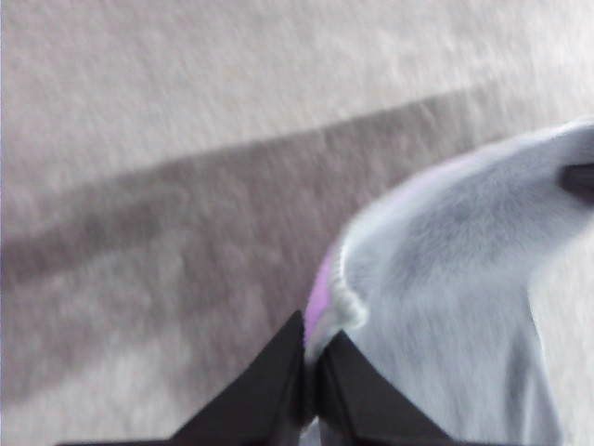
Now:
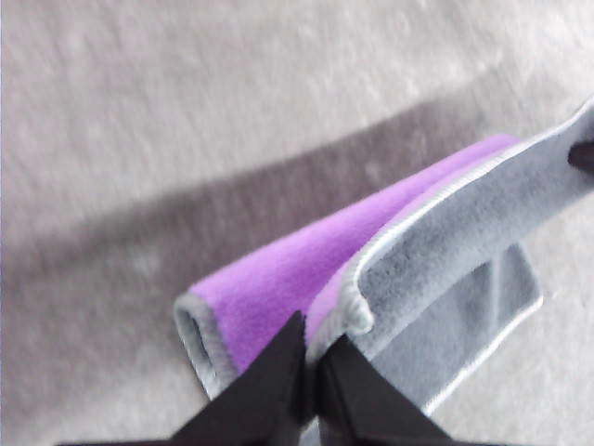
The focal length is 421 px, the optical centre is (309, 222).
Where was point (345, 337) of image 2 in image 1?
on the gripper
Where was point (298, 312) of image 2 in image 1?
on the gripper
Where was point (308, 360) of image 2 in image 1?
on the gripper
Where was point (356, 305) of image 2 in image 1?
moved
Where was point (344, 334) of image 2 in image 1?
on the gripper
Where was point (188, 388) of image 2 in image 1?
out of view
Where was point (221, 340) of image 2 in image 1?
out of view
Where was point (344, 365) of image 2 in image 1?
on the gripper
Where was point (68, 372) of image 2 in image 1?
out of view
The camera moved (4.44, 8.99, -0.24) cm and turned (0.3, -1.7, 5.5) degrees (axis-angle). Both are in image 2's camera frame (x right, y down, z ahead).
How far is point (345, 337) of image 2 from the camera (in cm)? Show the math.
In image 1: it moves with the camera, so can't triangulate
Depth by eye ≈ 10.8 cm
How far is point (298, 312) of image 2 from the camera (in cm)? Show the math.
In image 1: it moves with the camera, so can't triangulate
Depth by eye ≈ 12.5 cm
